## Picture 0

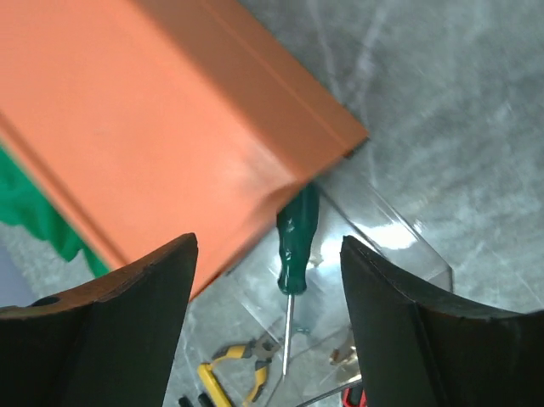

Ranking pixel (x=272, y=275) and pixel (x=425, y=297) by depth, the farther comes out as pixel (x=272, y=275).
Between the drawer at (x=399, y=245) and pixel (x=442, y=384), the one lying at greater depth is the drawer at (x=399, y=245).
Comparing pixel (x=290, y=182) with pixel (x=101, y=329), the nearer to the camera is pixel (x=101, y=329).
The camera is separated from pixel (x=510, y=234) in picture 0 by 254 millimeters.
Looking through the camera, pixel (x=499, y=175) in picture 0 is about 245 millimeters away.
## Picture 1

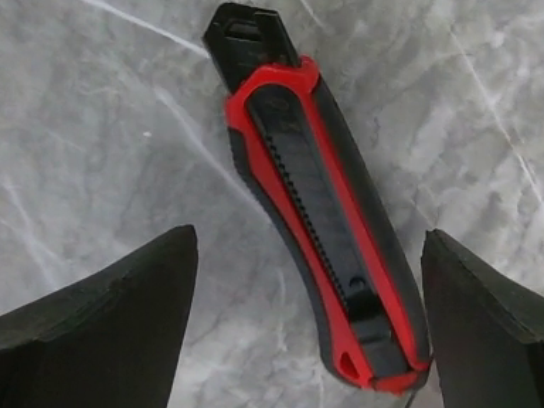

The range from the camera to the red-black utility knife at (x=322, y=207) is 161 millimeters.
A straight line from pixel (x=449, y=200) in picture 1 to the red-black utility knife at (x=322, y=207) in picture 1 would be 46 millimeters long.
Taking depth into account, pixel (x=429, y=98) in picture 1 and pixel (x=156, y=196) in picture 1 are 91 millimeters apart.
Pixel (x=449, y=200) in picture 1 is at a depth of 176 millimeters.
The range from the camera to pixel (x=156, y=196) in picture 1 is 184 millimeters.
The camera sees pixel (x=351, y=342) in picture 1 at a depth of 195 millimeters.
